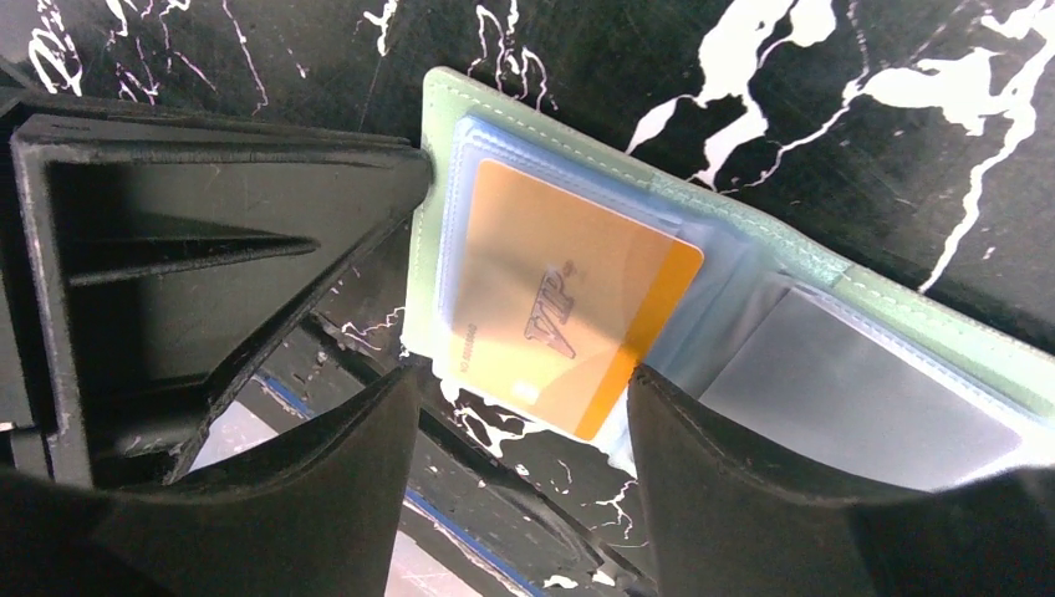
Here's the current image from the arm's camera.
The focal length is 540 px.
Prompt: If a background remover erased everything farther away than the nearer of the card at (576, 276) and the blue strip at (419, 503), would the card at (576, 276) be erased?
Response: No.

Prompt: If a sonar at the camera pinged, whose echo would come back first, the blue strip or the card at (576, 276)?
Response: The card.

